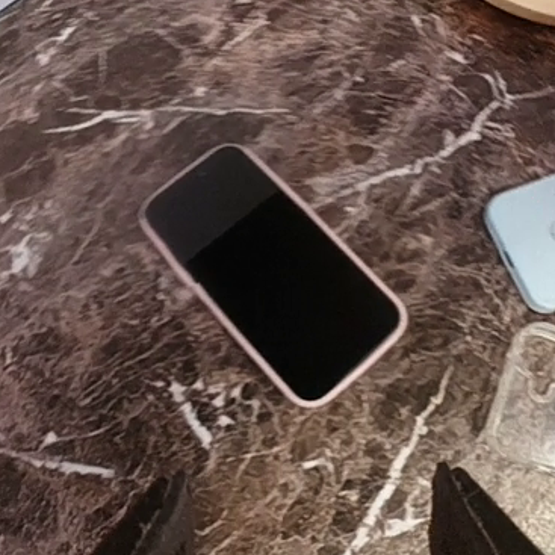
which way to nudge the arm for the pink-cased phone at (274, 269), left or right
left
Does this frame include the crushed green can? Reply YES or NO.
NO
